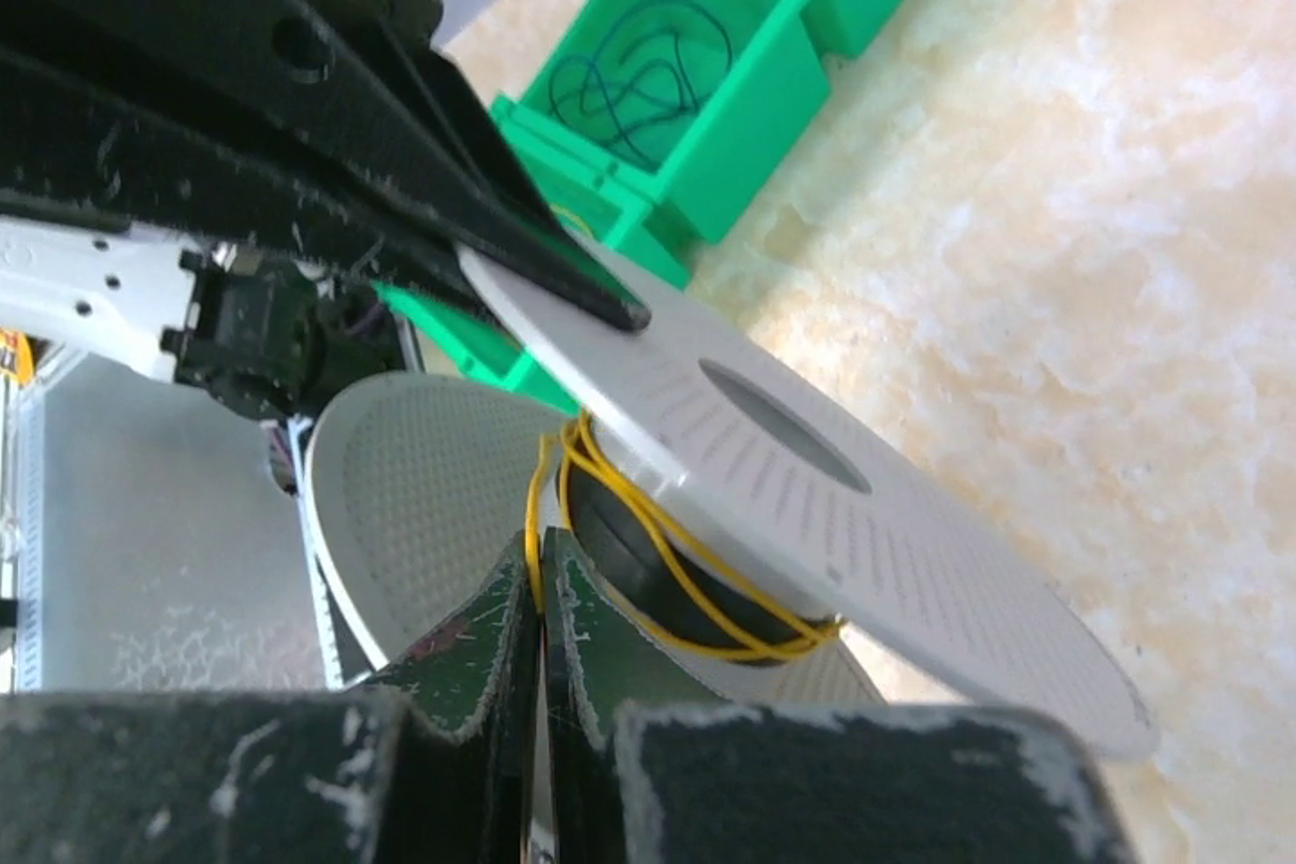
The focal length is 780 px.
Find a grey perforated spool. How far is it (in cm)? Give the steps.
Location: (751, 458)
Edges: (497, 264), (1138, 757)
Span in pixels = √((1138 - 497)² + (757 - 264)²) = 809 px
Real span ≈ 15.3 cm
Depth = focal length · real span / span in pixels = 780 · 15.3 / 809 = 14.8 cm
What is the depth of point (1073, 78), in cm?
35.1
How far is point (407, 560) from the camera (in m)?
0.17
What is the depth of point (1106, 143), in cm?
33.8
